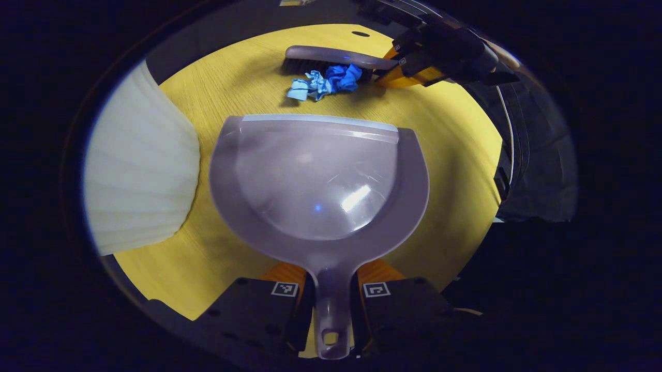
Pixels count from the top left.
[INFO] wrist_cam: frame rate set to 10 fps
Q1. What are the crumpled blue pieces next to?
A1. The brush

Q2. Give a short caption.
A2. Robot tidying a tabletop

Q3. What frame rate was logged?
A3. 10 fps

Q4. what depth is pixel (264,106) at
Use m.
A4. 0.184

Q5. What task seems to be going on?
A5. A robot is sweeping crumpled blue scraps toward a dustpan with a brush.

